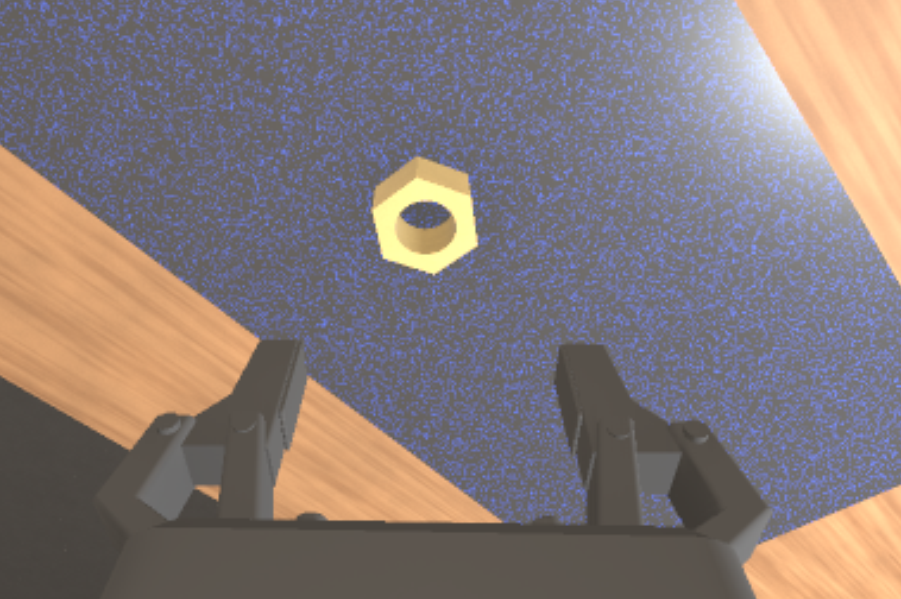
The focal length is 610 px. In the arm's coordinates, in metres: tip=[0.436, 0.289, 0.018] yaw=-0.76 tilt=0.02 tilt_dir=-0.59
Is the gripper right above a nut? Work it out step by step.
Nut: at (424, 241)
Where the gripper would land: (427, 183)
Offset right in the picture ≈ -0.002 m
Offset up in the picture ≈ -0.032 m
Picture right, in the arm's axes = (cos(yaw), sin(yaw)) = (cos(-0.76), sin(-0.76)) = (0.725, -0.689)
Picture up, in the arm's axes = (-sin(yaw), cos(yaw)) = (0.689, 0.725)
Move = offset right × picture right + offset up × picture up = -0.002 × (0.725, -0.689) + (-0.032) × (0.689, 0.725) = (-0.023, -0.022) m
Target = tip + move = (0.436, 0.289) + (-0.023, -0.022) = (0.413, 0.267) m
Length of the move = √((-0.023)² + (-0.022)²) = 0.032 m
Lined up (within 0.02 m)? 0.032 ≥ 0.02, so no
